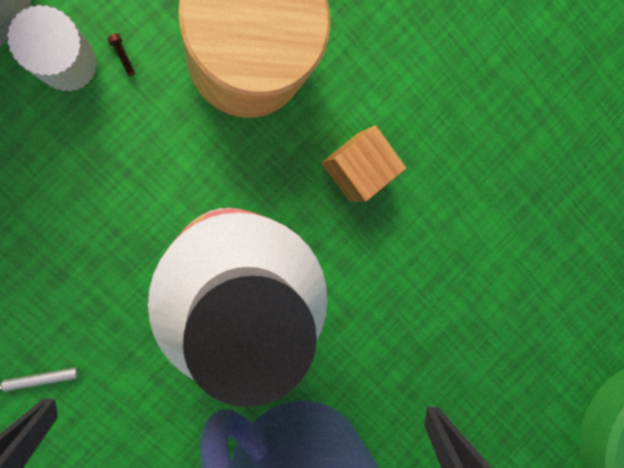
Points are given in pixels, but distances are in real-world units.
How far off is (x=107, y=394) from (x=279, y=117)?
15.7 cm

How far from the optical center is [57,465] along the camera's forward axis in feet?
0.663

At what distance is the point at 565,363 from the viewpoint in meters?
0.261

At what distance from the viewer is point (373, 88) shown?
22.2 centimetres

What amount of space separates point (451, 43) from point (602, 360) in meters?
0.198

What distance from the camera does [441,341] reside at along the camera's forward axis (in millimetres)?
242

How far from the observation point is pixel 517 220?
0.809ft

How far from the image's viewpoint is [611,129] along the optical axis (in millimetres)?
255

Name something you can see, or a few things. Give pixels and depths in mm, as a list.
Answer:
- cylinder (253, 50): 162 mm
- cap (52, 48): 165 mm
- bottle (239, 307): 96 mm
- block (364, 165): 199 mm
- bolt (121, 53): 190 mm

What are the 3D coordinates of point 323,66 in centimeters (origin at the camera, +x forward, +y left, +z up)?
(21.6, -0.5, 8.2)

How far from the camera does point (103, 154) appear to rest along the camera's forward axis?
196 millimetres

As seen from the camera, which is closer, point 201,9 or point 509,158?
point 201,9

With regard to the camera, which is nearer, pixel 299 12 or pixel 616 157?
pixel 299 12

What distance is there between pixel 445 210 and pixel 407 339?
0.071m

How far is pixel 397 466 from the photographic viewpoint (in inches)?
9.55

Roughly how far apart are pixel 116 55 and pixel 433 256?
0.603 feet

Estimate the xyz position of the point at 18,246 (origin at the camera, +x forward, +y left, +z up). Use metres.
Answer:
(0.191, 0.133, -0.005)
